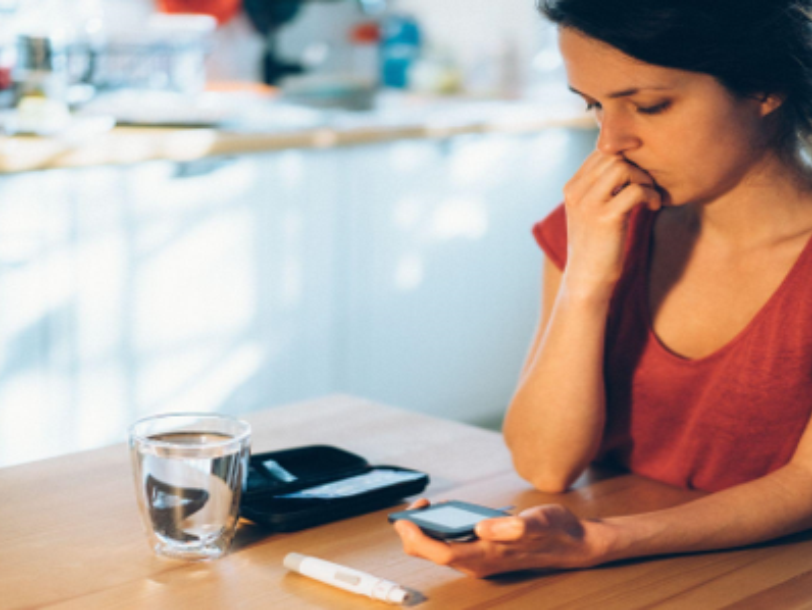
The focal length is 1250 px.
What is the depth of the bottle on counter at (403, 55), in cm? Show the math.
Edges: (404, 15), (394, 88)
Physical span ≈ 21.5 cm
Apparent span = sqrt((404 - 394)^2 + (88 - 15)^2) = 74 px
Depth = focal length * physical span / apparent span = 1250 * 21.5 / 74 = 363.2 cm
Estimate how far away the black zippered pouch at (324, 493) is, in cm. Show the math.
Edges: (240, 507), (429, 476)
Physical span ≈ 14.9 cm
Apparent span = sqrt((429 - 240)^2 + (507 - 476)^2) = 192 px
Depth = focal length * physical span / apparent span = 1250 * 14.9 / 192 = 97.0 cm
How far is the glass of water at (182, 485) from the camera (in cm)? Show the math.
Edges: (190, 412), (190, 560)
Physical span ≈ 10.0 cm
Apparent span = 560 - 412 = 148 px
Depth = focal length * physical span / apparent span = 1250 * 10.0 / 148 = 84.5 cm
